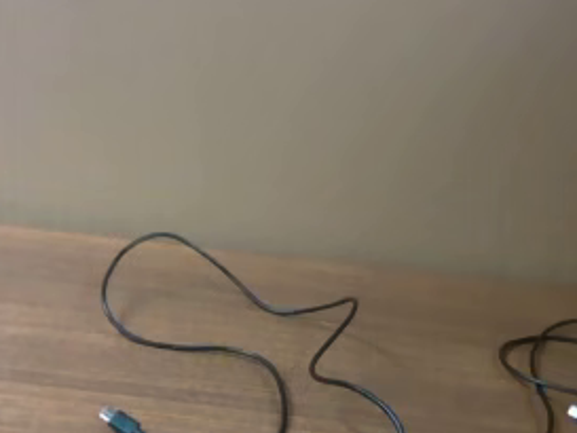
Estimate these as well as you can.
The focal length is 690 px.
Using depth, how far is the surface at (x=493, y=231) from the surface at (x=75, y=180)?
38.7 centimeters

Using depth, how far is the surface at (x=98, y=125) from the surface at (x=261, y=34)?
16.0 centimeters

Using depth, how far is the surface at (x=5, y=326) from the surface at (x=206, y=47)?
27.3 centimeters

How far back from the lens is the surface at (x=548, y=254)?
65.3 centimeters

